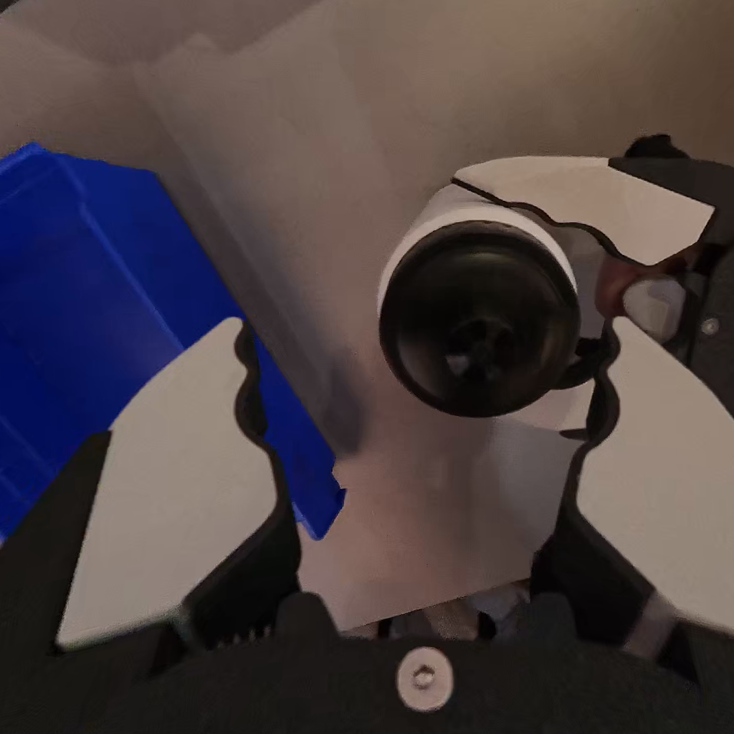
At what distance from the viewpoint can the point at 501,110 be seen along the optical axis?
0.968 ft

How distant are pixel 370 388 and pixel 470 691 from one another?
0.348 metres

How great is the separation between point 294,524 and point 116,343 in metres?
0.390

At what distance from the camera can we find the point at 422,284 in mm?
141

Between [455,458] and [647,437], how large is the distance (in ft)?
1.106

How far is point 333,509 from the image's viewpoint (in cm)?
37.4

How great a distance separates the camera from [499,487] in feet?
1.350

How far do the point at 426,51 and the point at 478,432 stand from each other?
282 millimetres

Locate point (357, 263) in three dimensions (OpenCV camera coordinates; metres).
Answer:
(-0.005, -0.077, 0.356)

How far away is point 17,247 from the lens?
38.7 cm

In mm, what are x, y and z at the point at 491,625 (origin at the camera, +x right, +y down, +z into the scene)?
(165, 335, 610)

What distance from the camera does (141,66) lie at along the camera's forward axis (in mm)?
331

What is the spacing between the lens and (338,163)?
0.329 metres

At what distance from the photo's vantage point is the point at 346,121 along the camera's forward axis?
318 mm

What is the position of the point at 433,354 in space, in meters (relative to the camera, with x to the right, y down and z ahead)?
(0.022, -0.004, 0.146)

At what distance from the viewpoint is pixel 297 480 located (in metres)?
0.344
